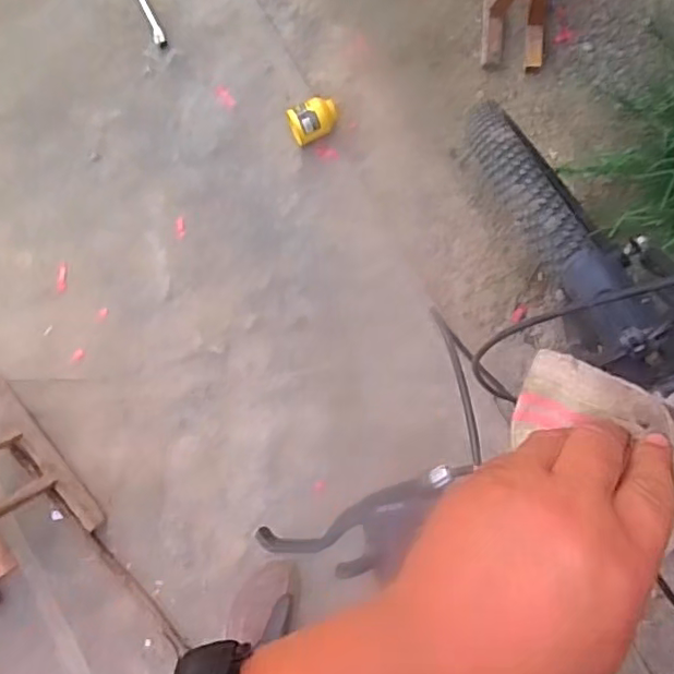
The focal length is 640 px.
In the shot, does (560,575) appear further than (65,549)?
No

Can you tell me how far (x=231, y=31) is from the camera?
3.709ft

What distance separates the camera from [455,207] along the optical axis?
1.086m

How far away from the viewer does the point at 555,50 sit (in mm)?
1117

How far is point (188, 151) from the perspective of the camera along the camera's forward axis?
111.2cm

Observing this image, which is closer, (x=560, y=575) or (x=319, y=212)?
(x=560, y=575)

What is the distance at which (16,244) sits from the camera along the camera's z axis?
3.602 feet

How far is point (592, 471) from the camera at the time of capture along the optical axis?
254mm

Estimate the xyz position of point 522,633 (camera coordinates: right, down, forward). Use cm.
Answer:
(6.6, 10.5, 22.6)

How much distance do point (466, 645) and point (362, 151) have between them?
3.197ft

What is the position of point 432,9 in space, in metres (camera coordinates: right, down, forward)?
(0.169, -0.580, 1.125)

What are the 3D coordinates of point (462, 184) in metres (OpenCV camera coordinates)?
(0.215, -0.260, 1.088)

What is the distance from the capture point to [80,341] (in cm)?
108.7

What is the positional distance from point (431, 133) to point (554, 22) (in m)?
0.299

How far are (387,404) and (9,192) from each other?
75.1 centimetres

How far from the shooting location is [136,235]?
3.584ft

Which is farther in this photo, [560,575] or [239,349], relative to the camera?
[239,349]

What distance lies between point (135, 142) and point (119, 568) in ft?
2.382

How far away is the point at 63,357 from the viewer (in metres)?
1.084

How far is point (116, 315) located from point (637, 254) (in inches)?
31.90

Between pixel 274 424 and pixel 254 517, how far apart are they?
0.154m
